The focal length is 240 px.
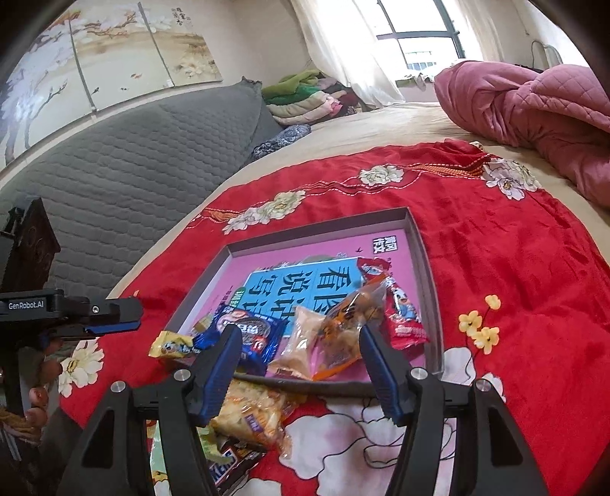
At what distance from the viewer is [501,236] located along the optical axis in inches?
8.10

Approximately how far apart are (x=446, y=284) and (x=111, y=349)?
0.507 m

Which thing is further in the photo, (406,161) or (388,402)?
(406,161)

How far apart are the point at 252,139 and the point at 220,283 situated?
1.255m

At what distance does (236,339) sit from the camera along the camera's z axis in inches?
4.30

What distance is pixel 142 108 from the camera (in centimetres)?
66.7

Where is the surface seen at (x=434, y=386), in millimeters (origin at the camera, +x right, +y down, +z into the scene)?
(47, 42, 66)

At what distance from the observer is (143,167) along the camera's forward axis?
68.1 cm

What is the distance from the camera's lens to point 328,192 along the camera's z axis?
17.64 inches

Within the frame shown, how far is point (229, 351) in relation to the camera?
0.097 metres

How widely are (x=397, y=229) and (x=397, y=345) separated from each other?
0.191 m

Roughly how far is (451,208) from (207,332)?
33.2cm

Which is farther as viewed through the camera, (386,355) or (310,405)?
(310,405)

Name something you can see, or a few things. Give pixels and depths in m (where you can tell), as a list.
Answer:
- dark bar (228, 464)
- orange-yellow puff bag (252, 416): 0.146 m
- shallow grey box (419, 244): 0.225 m
- orange pack (343, 327): 0.163 m
- grey padded headboard (134, 160): 0.645 m
- blue snack pack (248, 331): 0.209 m

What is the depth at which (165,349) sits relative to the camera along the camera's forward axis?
0.204 metres

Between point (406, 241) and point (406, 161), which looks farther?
point (406, 161)

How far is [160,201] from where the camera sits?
743 mm

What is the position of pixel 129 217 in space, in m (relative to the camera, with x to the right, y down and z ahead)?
(-0.592, -0.169, 0.627)
